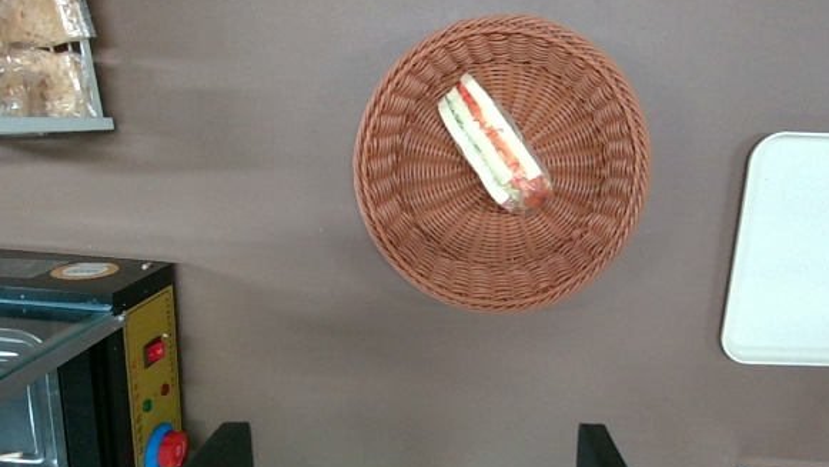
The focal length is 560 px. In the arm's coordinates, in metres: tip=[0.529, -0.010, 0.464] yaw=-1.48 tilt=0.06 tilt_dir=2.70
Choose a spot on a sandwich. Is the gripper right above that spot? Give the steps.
Sandwich: at (492, 146)
Going straight down, the gripper lands at: (460, 211)
Error right in the image ~ 0.033 m
Error up in the image ~ 0.072 m
Image right, in the arm's axes = (cos(yaw), sin(yaw)) = (cos(-1.48), sin(-1.48)) = (0.091, -0.996)
Image up, in the arm's axes = (-sin(yaw), cos(yaw)) = (0.996, 0.091)
Move = error right * image right + error up * image up = 0.033 * (0.091, -0.996) + 0.072 * (0.996, 0.091) = (0.075, -0.026) m
Goal = tip + move = (0.529, -0.010) + (0.075, -0.026) = (0.604, -0.036) m
Distance to move = sqrt(0.075**2 + (-0.026)**2) = 0.079 m
Lined up (within 0.02 m)? 0.079 >= 0.02, so no
